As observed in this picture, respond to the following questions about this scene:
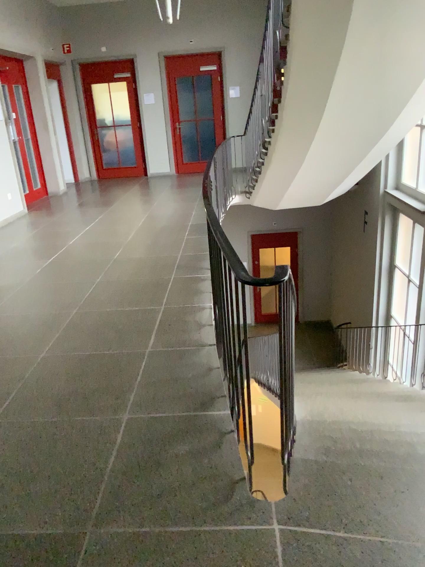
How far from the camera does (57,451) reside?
7.06 feet

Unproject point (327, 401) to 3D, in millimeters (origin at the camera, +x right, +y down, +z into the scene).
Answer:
(1112, 1183, 4500)

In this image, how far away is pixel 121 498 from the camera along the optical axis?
187cm

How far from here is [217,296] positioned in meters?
2.50

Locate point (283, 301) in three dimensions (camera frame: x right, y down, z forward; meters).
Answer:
(0.27, 0.09, 1.74)

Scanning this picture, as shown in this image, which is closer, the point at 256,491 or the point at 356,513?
the point at 356,513

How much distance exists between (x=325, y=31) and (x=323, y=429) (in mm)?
2827

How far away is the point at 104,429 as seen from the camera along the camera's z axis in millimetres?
2281

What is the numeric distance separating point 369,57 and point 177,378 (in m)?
2.91

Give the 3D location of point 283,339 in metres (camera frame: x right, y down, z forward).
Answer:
(0.27, 0.23, 1.78)

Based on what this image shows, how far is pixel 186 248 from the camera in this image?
498cm

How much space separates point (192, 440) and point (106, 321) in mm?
1511

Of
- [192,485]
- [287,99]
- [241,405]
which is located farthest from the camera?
[287,99]

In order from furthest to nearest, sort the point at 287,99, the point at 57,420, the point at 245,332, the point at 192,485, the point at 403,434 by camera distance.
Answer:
the point at 287,99 > the point at 403,434 > the point at 57,420 > the point at 192,485 > the point at 245,332

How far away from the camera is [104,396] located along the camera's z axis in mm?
2549

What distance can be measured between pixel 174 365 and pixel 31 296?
1.80m

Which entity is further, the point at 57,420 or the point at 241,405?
the point at 57,420

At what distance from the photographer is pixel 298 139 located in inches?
196

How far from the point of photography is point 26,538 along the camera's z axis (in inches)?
67.3

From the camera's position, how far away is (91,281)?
425cm

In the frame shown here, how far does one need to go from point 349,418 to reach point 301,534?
211 centimetres

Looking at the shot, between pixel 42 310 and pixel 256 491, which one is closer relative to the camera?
pixel 256 491

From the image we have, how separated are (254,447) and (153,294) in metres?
2.23
